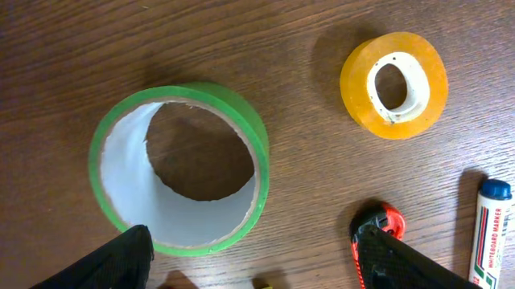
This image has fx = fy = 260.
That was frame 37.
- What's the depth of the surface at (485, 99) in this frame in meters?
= 0.16
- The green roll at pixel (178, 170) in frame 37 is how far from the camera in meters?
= 0.18
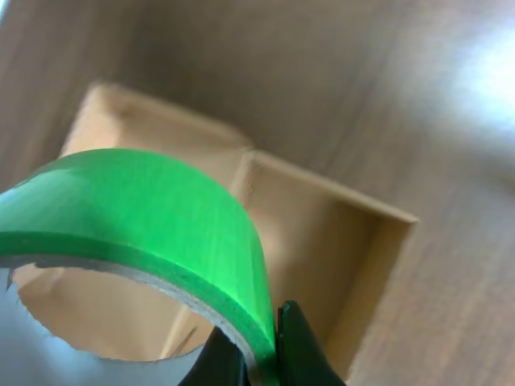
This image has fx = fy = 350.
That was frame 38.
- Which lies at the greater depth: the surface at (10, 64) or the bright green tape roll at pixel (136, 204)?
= surface at (10, 64)
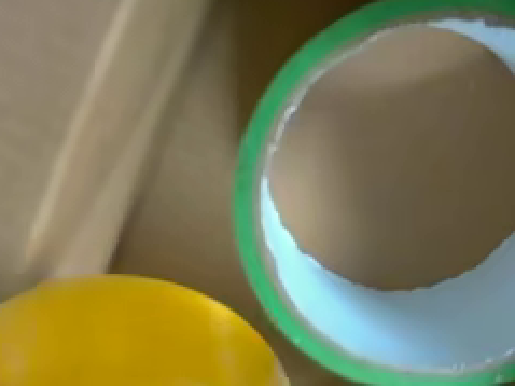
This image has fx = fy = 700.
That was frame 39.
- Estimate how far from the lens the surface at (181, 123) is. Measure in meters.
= 0.20
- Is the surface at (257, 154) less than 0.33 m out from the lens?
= Yes
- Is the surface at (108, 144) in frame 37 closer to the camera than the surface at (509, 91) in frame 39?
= Yes
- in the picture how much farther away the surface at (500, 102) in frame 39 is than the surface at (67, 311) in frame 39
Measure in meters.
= 0.11
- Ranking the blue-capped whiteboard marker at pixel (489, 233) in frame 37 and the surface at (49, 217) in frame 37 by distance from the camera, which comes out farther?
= surface at (49, 217) in frame 37
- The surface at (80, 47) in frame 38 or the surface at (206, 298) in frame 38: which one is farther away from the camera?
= surface at (80, 47) in frame 38
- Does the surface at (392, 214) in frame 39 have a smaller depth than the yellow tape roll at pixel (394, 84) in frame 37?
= No
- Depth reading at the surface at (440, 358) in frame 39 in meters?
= 0.17
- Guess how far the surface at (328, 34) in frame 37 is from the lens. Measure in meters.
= 0.15
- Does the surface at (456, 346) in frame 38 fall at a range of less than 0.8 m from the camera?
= Yes
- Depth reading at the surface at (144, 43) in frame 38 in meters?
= 0.37
